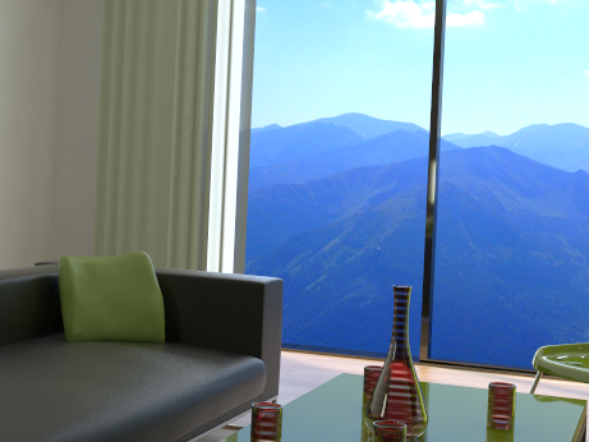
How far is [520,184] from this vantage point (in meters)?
12.5

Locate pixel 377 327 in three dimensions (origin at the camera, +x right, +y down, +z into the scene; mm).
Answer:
(907, 1178, 12758)

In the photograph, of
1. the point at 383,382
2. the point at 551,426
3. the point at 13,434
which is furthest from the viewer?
the point at 551,426

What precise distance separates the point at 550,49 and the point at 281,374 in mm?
7465

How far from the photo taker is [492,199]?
12.5m

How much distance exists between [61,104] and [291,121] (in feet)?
18.5

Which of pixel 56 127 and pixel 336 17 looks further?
pixel 336 17

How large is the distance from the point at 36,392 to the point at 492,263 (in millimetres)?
9760

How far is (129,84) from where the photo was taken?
6.90 meters

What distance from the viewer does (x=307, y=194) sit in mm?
12684

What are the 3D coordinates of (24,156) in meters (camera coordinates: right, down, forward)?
(-1.66, -0.40, 6.85)

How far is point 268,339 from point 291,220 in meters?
8.28

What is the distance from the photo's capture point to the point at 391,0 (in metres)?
12.6

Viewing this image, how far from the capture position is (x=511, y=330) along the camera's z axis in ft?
41.1

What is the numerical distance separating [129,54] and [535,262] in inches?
266

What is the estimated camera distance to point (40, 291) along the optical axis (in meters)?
4.20

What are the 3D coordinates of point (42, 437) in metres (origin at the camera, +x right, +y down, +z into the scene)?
(-0.62, 0.54, 2.78)

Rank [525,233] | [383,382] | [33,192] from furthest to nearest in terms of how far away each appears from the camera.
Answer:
[525,233]
[33,192]
[383,382]

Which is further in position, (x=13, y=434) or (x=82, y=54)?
(x=82, y=54)

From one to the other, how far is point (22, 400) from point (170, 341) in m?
1.28

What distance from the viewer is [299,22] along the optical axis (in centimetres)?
1259

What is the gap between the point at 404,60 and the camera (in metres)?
12.6

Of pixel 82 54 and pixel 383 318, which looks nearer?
pixel 82 54
